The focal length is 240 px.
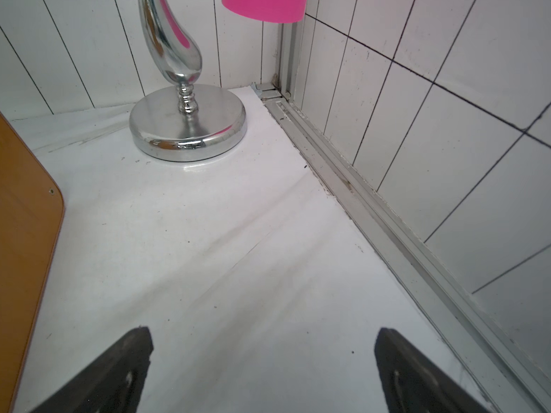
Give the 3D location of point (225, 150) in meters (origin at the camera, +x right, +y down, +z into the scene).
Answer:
(-0.069, -0.072, 0.324)

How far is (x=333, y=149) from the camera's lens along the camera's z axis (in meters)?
0.382

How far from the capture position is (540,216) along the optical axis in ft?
0.647

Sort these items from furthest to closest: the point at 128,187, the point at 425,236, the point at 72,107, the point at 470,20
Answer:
the point at 72,107, the point at 425,236, the point at 128,187, the point at 470,20

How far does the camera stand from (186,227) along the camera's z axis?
0.232 metres

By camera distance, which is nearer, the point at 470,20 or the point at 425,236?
the point at 470,20

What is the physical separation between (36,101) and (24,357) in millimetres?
345

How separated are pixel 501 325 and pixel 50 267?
41.1 cm

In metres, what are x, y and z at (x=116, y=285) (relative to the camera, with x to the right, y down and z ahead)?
(-0.131, 0.060, 0.189)

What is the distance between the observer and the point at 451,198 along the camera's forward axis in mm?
255

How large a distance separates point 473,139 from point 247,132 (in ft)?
0.890

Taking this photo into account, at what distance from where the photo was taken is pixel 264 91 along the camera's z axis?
46.6cm

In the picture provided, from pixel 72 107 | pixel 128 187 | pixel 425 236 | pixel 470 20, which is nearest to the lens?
pixel 470 20

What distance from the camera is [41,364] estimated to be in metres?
0.158

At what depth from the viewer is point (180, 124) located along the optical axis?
31.4cm

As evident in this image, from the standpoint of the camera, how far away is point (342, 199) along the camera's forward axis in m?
0.302

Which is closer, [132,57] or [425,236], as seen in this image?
[425,236]

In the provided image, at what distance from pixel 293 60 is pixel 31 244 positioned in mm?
445

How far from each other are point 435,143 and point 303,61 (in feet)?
0.891

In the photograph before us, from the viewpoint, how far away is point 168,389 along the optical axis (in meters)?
0.154

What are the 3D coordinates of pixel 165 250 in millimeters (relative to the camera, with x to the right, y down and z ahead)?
(-101, 38, 213)

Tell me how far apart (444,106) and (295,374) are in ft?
0.869

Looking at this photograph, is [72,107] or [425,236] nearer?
[425,236]
